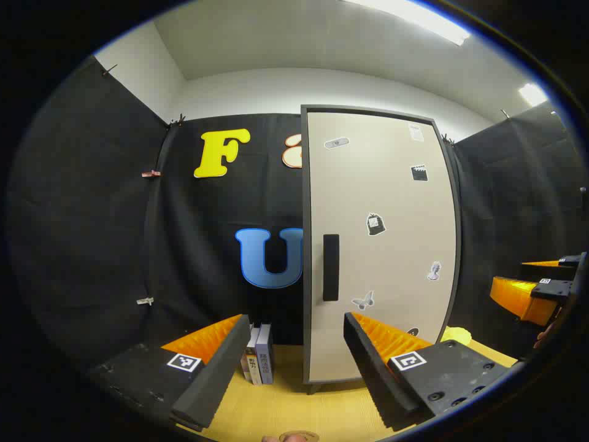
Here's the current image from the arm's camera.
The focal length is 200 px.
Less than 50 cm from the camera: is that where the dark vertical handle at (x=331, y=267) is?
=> yes
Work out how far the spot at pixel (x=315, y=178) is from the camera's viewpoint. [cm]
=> Maybe 41.1 cm.
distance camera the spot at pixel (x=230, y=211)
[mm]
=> It's 872 mm away.
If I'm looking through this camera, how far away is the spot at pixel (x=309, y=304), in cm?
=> It's about 37.8 cm away.
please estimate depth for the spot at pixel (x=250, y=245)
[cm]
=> Roughly 84.5 cm from the viewpoint.
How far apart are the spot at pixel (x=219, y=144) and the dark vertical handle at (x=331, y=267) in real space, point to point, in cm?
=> Estimated: 92.5 cm.
